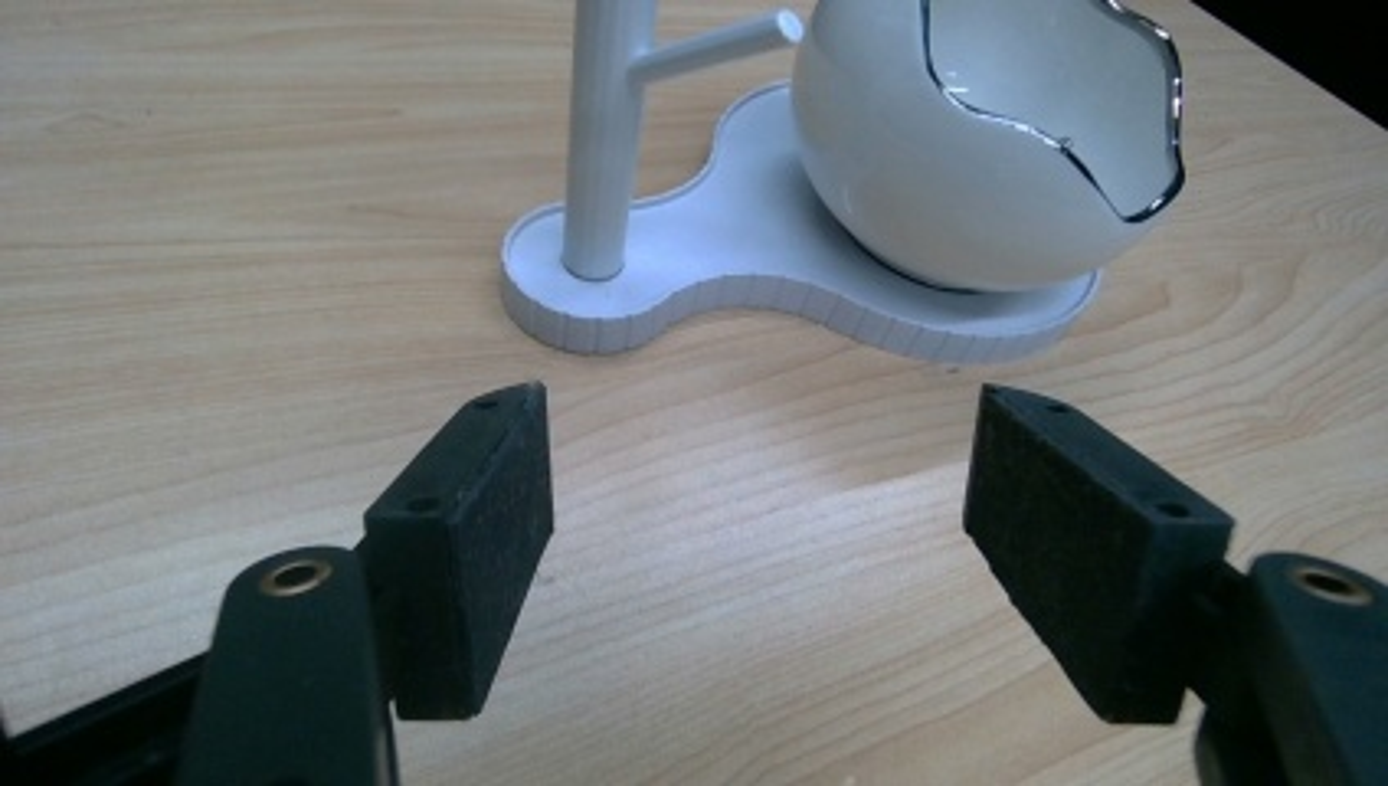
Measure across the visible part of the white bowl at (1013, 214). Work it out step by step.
True size ≈ 13.2 cm
Edges: (800, 145), (1176, 145)
Apparent size = 1176 - 800 = 376 px
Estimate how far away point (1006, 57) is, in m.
0.272
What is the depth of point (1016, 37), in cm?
26.8
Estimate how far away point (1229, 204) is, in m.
0.374
